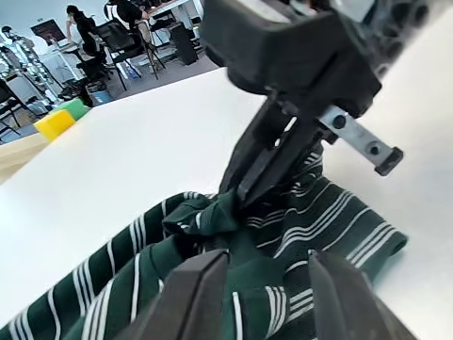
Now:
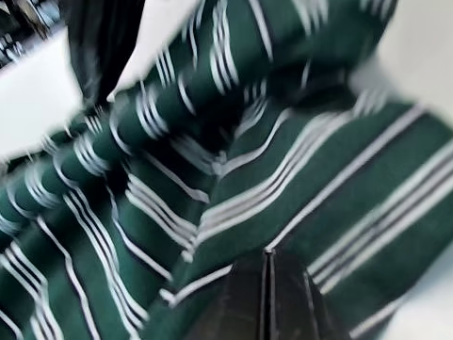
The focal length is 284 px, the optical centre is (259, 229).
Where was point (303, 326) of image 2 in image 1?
on the gripper
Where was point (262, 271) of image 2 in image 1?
on the gripper
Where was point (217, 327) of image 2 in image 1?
on the gripper
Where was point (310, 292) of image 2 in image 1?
on the gripper
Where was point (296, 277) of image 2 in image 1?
on the gripper
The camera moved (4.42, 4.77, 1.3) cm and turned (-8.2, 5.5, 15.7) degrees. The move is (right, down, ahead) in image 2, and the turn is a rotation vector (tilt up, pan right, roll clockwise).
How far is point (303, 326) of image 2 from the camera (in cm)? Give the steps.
In image 1: it moves with the camera, so can't triangulate
Estimated depth ≈ 6.1 cm
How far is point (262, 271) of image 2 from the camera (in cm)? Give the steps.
In image 1: it moves with the camera, so can't triangulate
Estimated depth ≈ 7.5 cm
